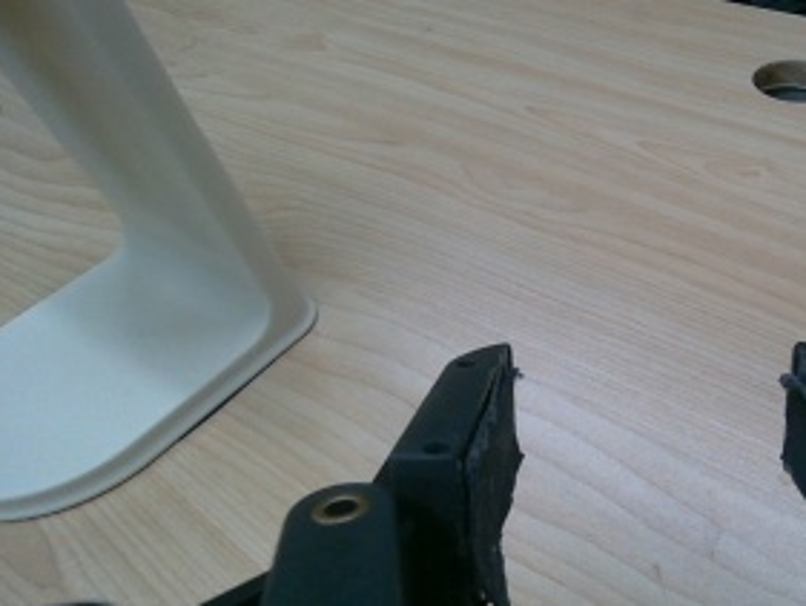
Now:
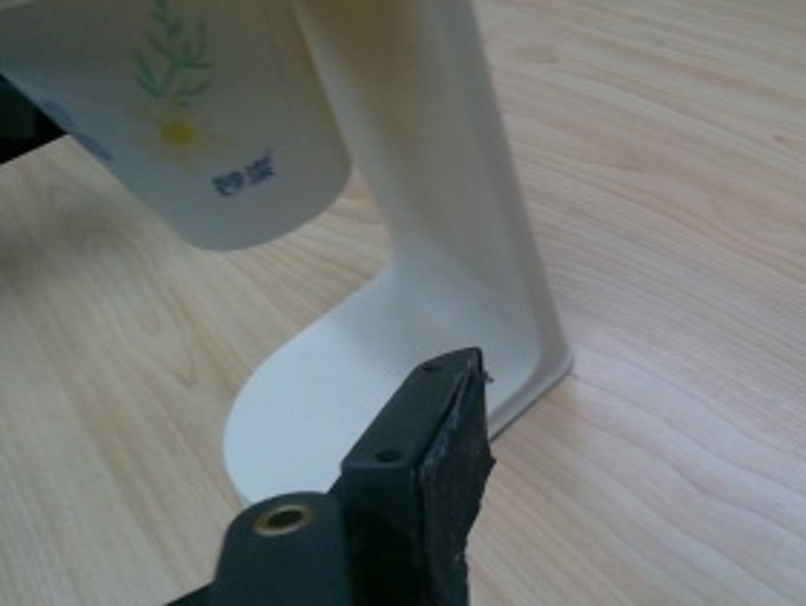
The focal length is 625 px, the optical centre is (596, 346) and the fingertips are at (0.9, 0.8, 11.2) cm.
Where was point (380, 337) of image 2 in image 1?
[110, 318]
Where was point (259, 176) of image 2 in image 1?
out of view
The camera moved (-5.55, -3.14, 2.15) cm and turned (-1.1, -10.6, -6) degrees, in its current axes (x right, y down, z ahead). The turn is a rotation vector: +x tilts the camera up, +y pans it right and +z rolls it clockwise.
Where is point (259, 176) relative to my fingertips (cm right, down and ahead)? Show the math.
In image 1: out of view, so can't triangulate
Depth ≈ 15.1 cm
Right of the camera = (x - centre x) × depth / focal length = (259 - 596) × 15.1 / 625 = -8.1 cm
Down from the camera = (y - centre y) × depth / focal length = (176 - 346) × 15.1 / 625 = -4.1 cm
From the fingertips = (right, down, depth) - fingertips = (-8.1, -4.1, 15.1) - (0.9, 0.8, 11.2) = (-9.0, -4.9, 3.9) cm
Would closing now pinch that exact spot? no
